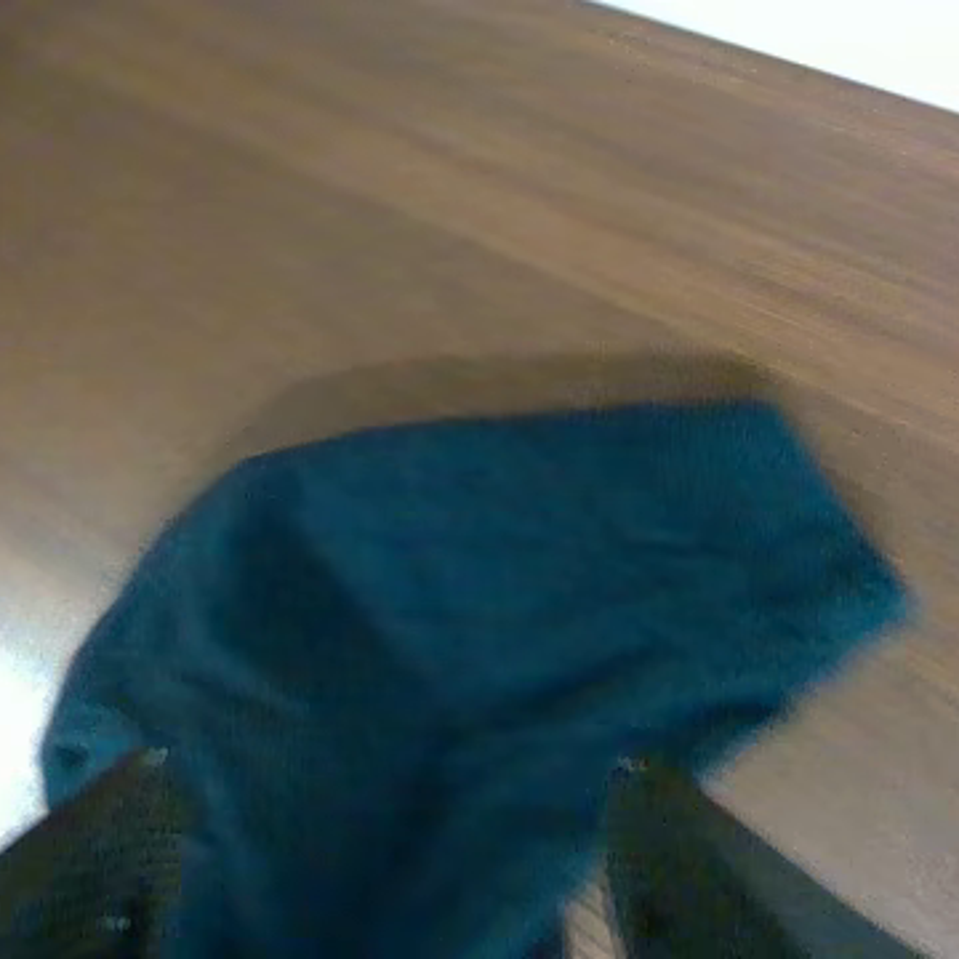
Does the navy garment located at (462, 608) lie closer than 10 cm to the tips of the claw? no
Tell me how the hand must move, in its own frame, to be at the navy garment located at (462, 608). right by 3.2 cm / down by 14.0 cm / forward by 25.2 cm
